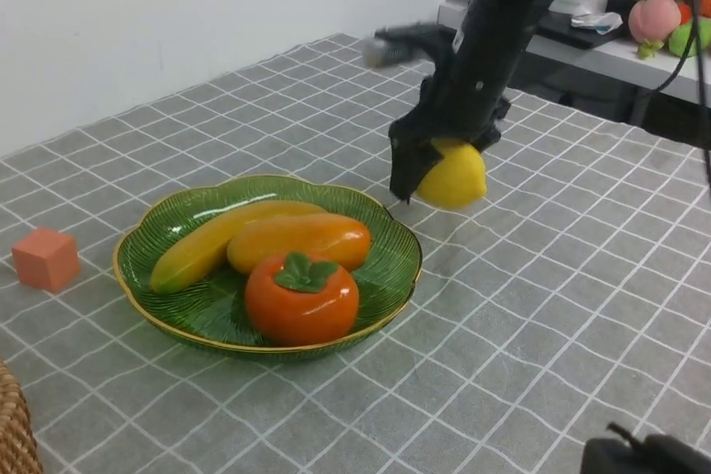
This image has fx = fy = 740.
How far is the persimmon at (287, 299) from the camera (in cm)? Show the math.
Actual size ≈ 8.5 cm
Opposite edges: (244, 299), (358, 299)
Apparent size = 358 - 244 = 114 px
Depth = focal length × actual size / apparent size = 740 × 8.5 / 114 = 55.2 cm
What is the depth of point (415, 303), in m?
0.624
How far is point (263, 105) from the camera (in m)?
0.915
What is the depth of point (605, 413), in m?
0.534
